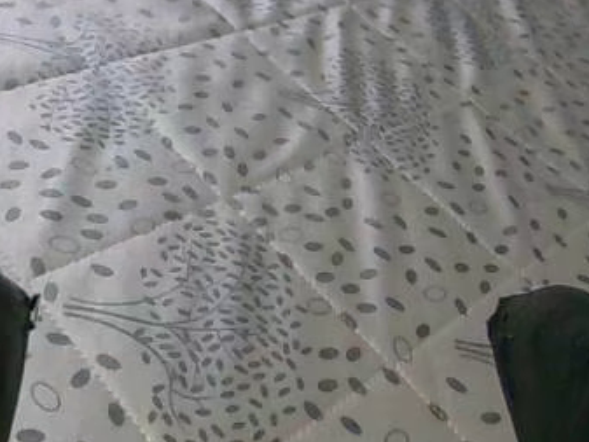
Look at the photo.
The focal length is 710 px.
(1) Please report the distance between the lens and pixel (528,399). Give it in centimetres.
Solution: About 9.6 centimetres.
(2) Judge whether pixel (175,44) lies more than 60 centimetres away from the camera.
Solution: No.
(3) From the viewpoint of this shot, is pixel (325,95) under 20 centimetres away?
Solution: No.
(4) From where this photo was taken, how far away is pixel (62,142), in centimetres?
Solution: About 30.5 centimetres.
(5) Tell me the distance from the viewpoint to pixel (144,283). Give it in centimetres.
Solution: About 26.8 centimetres.
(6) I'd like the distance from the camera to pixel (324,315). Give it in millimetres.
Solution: About 289 millimetres.
